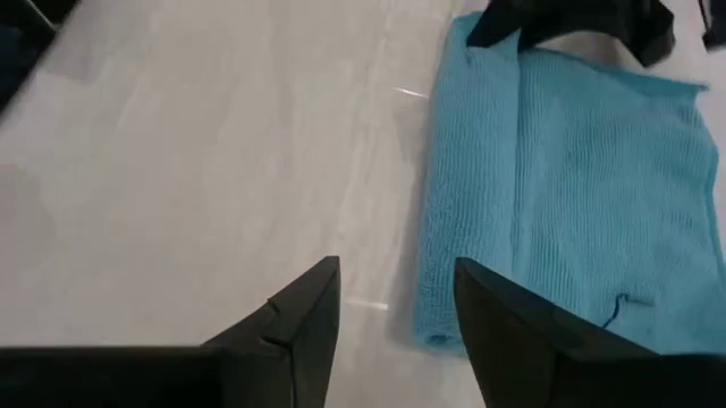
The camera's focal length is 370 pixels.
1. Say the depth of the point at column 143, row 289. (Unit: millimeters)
165 mm.
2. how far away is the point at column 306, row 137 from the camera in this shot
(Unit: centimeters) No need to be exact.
21 cm.
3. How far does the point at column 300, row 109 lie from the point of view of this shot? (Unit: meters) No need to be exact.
0.21 m.
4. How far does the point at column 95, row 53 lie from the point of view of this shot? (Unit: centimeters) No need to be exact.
20 cm.
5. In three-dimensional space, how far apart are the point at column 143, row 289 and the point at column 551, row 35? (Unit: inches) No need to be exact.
11 in.
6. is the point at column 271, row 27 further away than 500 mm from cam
No.
